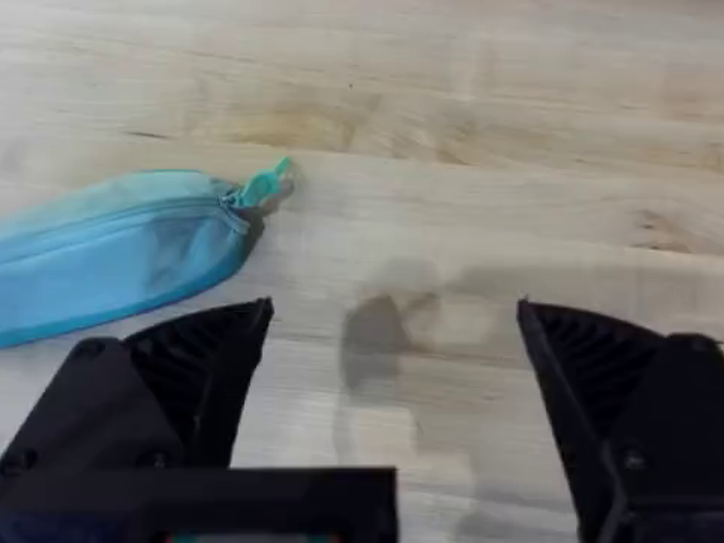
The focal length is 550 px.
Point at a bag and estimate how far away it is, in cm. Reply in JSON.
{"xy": [122, 248], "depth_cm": 31.7}
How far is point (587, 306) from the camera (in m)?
0.37
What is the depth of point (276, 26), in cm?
40.7
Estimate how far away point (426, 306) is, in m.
0.38
